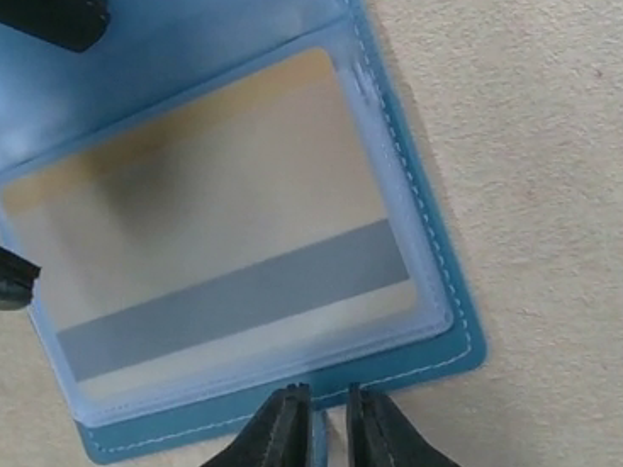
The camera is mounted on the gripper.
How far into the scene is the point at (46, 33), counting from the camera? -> 0.149 m.
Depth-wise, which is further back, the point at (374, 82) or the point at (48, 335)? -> The point at (48, 335).
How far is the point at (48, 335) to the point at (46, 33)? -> 0.072 m.
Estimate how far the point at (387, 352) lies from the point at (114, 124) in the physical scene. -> 0.076 m.
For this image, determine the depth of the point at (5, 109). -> 0.170 m.
